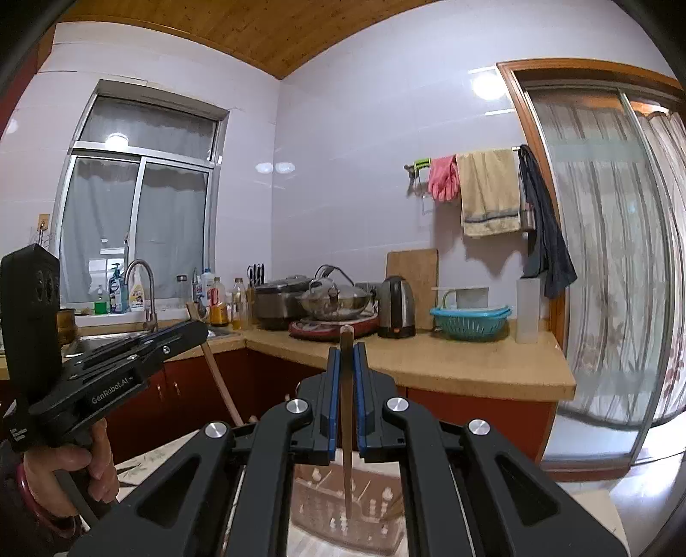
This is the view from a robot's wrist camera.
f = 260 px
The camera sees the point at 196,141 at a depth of 5.0 ft.
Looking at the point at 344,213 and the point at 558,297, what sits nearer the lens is the point at 558,297.
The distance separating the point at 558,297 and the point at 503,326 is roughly 0.9 ft.
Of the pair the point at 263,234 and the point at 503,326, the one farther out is the point at 263,234.
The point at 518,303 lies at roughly 2.4 ft from the camera.
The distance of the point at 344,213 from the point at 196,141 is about 4.4 ft.
